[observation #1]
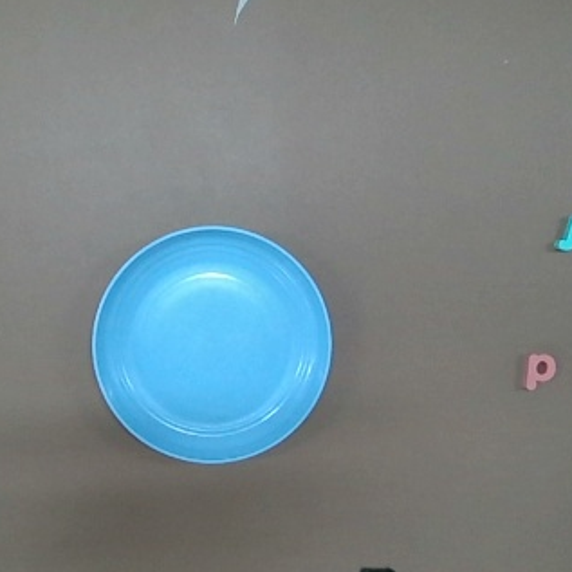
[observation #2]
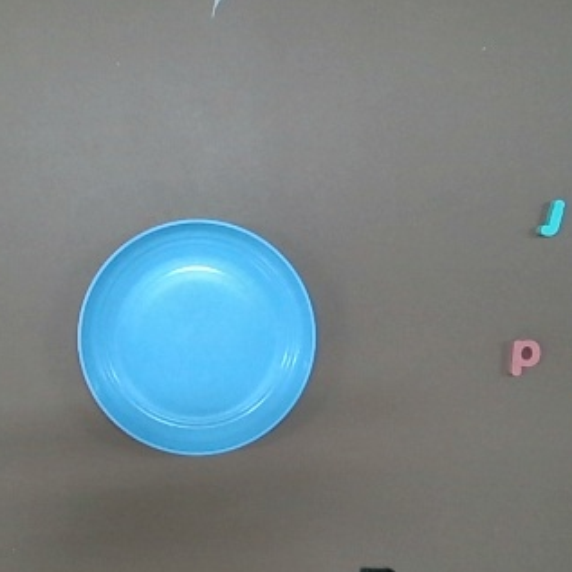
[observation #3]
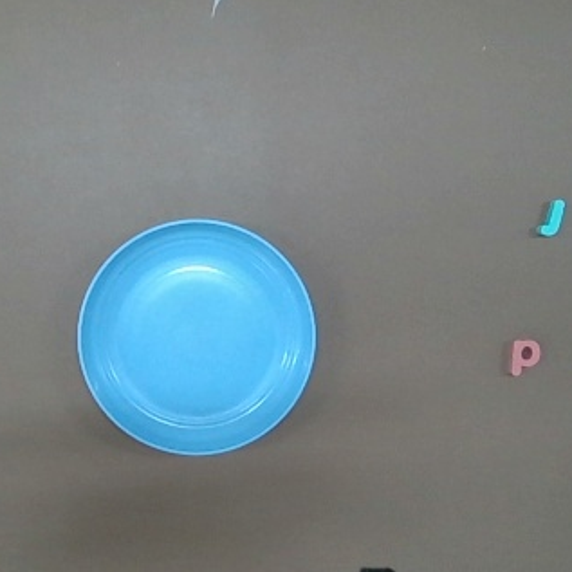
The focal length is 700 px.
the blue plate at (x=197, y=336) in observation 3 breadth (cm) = 19.9
